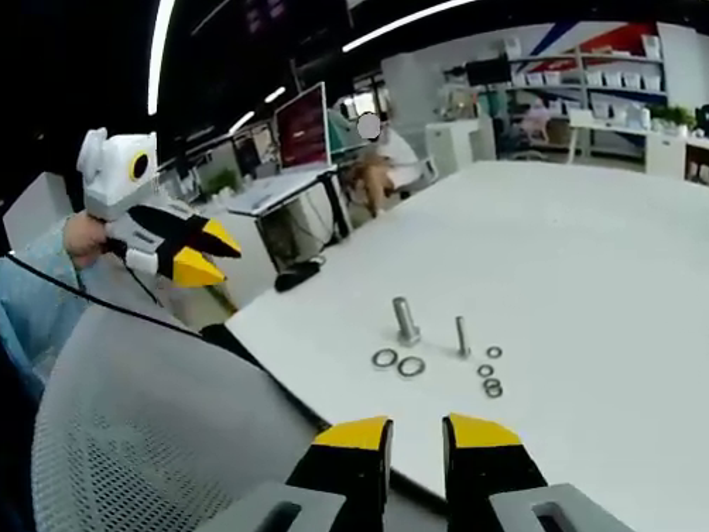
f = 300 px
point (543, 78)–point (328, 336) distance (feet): 21
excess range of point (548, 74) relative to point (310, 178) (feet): 11
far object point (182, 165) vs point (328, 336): point (182, 165)
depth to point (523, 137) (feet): 13
